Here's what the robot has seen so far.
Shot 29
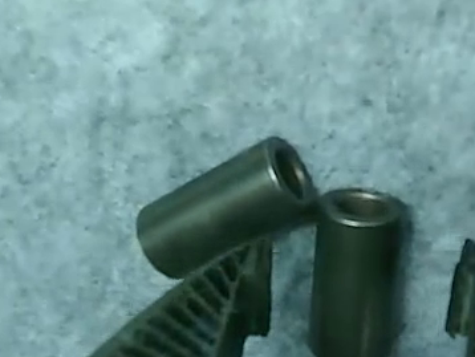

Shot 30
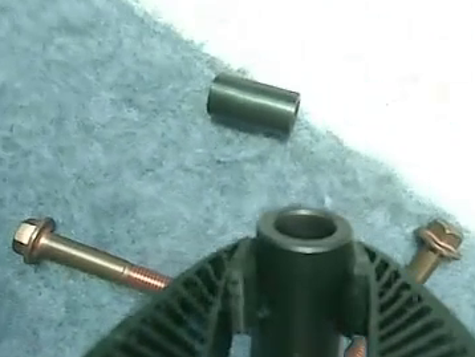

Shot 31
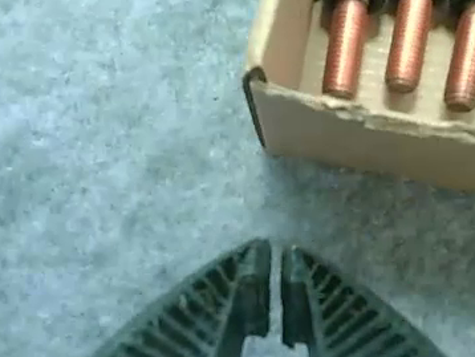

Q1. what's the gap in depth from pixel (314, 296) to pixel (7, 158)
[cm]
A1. Along the optical axis, pixel (7, 158) is offset behind pixel (314, 296) by 6.1 cm.

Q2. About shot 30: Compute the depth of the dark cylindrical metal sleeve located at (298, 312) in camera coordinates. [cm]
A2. The camera sees the dark cylindrical metal sleeve located at (298, 312) at a depth of 11.3 cm.

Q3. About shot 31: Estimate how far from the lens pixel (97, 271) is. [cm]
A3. The distance from the camera to pixel (97, 271) comes out to 16.1 cm.

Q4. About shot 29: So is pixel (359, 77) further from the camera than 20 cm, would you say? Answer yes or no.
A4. No

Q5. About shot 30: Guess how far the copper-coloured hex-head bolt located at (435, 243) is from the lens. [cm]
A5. The copper-coloured hex-head bolt located at (435, 243) is at a depth of 23.4 cm.

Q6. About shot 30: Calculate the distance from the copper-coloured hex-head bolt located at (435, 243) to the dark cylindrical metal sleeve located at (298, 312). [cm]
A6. The real-world distance between the copper-coloured hex-head bolt located at (435, 243) and the dark cylindrical metal sleeve located at (298, 312) is approximately 13.8 cm.

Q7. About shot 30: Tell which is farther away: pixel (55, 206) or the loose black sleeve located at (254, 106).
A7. Of the two, pixel (55, 206) and the loose black sleeve located at (254, 106), the farther is pixel (55, 206).

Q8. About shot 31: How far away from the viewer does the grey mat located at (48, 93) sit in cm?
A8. From where the picture was taken, the grey mat located at (48, 93) is about 17.7 cm away.

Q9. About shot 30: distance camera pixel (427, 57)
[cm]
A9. The camera is separated from pixel (427, 57) by 23.3 cm.

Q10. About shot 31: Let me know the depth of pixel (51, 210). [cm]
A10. The distance between the lens and pixel (51, 210) is 16.7 cm.

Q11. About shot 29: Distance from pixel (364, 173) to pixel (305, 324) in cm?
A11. Taking depth into account, pixel (305, 324) and pixel (364, 173) are 4.1 cm apart.

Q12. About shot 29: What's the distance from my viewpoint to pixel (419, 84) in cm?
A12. The range from the camera to pixel (419, 84) is 11.3 cm.

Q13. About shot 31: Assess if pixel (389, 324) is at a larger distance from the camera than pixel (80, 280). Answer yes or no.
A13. No

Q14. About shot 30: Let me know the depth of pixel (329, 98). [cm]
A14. The distance from the camera to pixel (329, 98) is 24.2 cm.

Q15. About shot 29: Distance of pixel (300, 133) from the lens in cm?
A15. The camera sees pixel (300, 133) at a depth of 12.5 cm.

